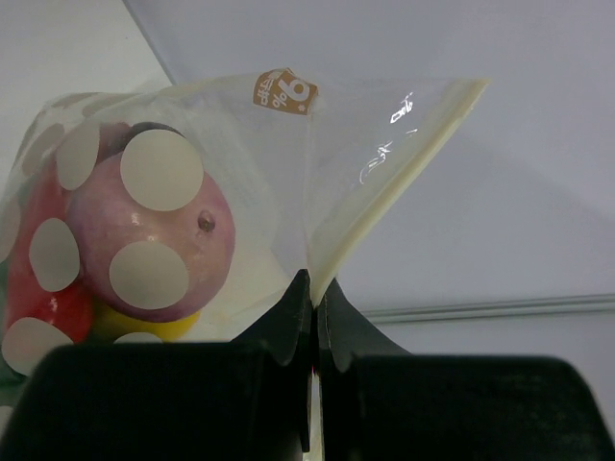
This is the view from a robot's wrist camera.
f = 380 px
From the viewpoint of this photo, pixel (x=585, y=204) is 67.1 cm away.
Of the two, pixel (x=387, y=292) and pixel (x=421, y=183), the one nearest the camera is pixel (x=421, y=183).
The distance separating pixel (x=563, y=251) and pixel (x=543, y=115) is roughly 31.1 cm.
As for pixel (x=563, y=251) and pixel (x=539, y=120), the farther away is pixel (x=563, y=251).
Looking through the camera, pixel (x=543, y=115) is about 58.4 cm away.
